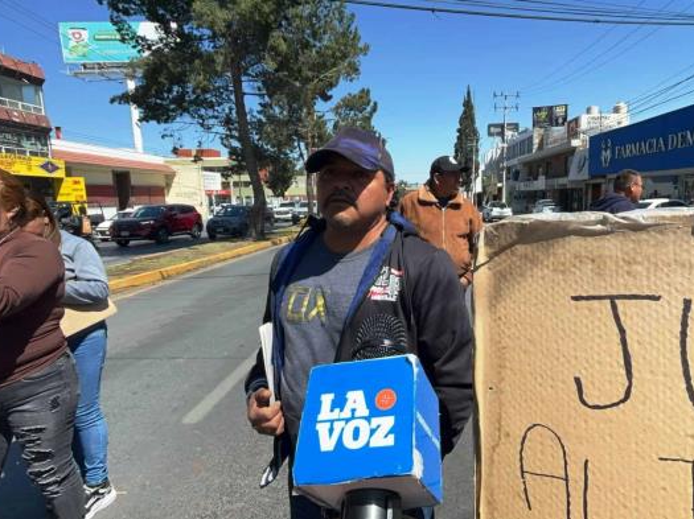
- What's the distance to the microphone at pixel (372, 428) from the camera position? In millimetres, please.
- about 476 mm
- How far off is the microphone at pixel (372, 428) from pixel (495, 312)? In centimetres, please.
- about 14 cm
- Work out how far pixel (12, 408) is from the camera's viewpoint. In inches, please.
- about 24 in
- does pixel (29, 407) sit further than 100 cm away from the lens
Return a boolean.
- false
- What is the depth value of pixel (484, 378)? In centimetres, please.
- about 51 cm
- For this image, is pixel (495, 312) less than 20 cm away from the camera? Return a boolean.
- false
